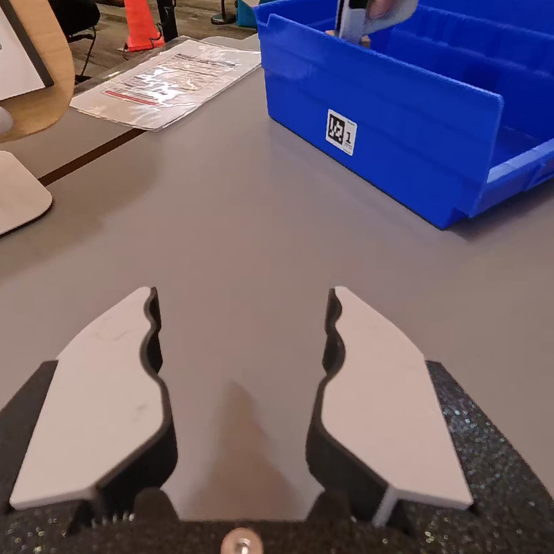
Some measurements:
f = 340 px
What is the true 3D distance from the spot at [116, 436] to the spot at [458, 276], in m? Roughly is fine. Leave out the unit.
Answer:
0.27
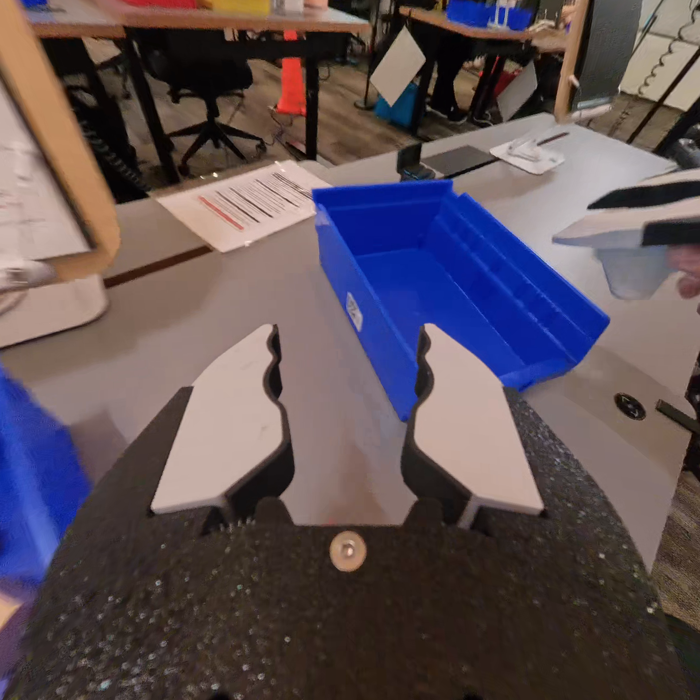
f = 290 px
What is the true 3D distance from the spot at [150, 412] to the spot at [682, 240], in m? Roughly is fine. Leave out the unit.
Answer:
0.41
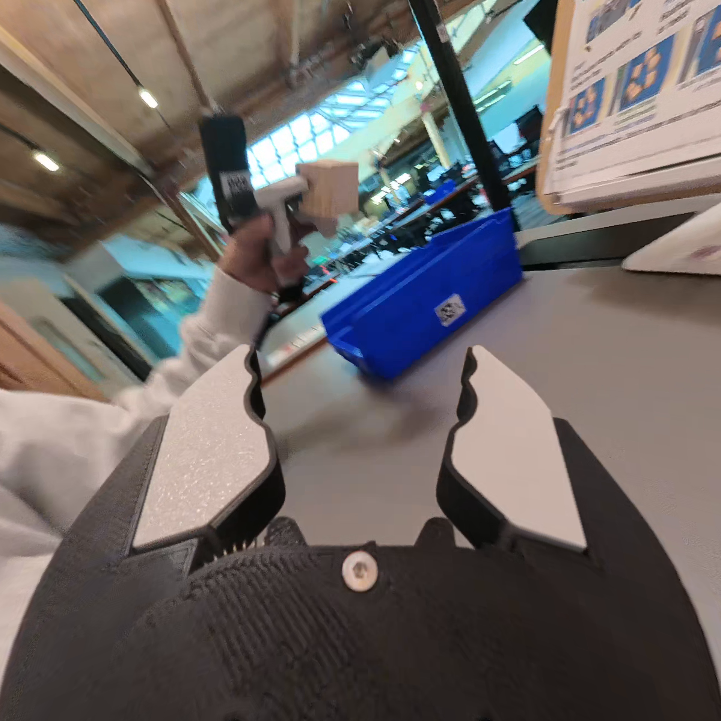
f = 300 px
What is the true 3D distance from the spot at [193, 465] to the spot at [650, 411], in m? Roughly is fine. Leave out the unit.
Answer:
0.25
